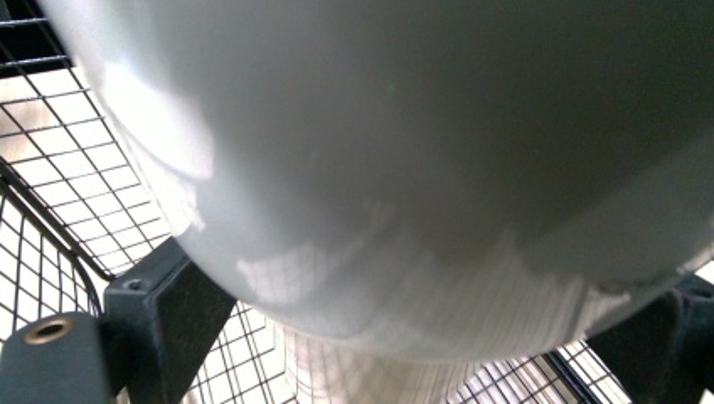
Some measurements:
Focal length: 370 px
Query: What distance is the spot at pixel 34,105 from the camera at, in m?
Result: 0.321
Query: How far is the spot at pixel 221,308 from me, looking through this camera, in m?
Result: 0.084
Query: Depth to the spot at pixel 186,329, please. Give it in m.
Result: 0.071
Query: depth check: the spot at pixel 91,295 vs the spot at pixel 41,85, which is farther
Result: spot at pixel 41,85
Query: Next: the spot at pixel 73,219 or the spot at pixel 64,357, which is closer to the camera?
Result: spot at pixel 64,357
